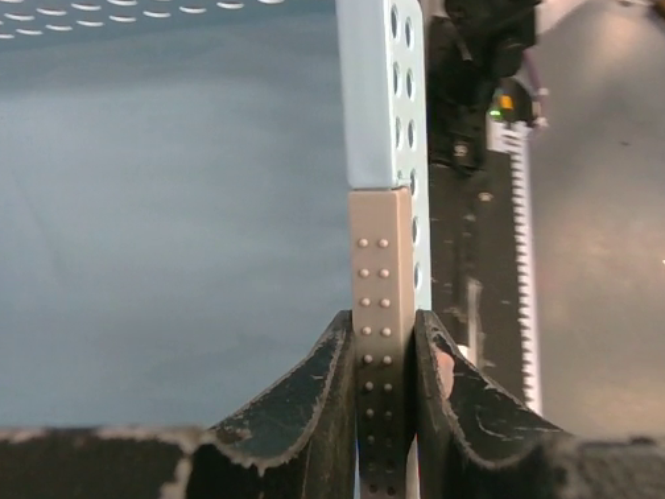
Input: Is it the spot at (156, 322) or the spot at (209, 38) that's farther from the camera?
Output: the spot at (156, 322)
Input: Can you estimate how far the spot at (364, 428) is from the spot at (209, 38) (millimeters)?
Output: 154 millimeters
Input: Please report the distance between the lens and the spot at (364, 428). Answer in millimeters.
Output: 129 millimeters
